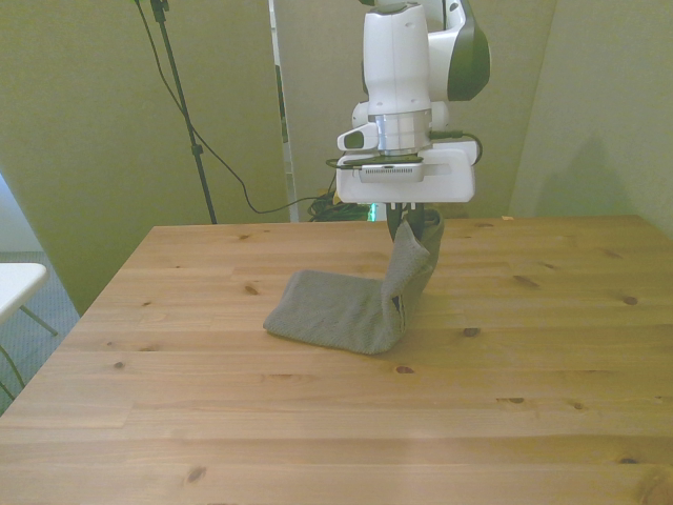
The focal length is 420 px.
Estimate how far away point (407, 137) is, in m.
0.541
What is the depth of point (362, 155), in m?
0.586
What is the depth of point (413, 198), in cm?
59.1
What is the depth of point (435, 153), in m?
0.556
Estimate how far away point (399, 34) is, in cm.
49.9
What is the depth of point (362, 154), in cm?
58.6
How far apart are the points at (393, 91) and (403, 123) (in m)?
0.042
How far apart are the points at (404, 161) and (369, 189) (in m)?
0.071
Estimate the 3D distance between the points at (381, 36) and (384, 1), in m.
0.281
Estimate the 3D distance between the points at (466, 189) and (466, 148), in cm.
5.4
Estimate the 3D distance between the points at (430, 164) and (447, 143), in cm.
3.5
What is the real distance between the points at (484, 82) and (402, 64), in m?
0.151
